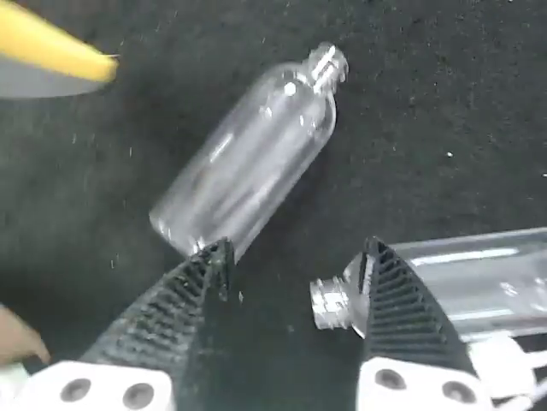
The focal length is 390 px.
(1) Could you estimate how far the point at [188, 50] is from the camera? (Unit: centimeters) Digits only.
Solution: 20.9
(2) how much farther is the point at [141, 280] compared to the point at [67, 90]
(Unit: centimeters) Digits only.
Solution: 6.1
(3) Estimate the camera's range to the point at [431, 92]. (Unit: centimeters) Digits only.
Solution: 19.6
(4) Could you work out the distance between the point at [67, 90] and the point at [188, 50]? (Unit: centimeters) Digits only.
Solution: 9.1
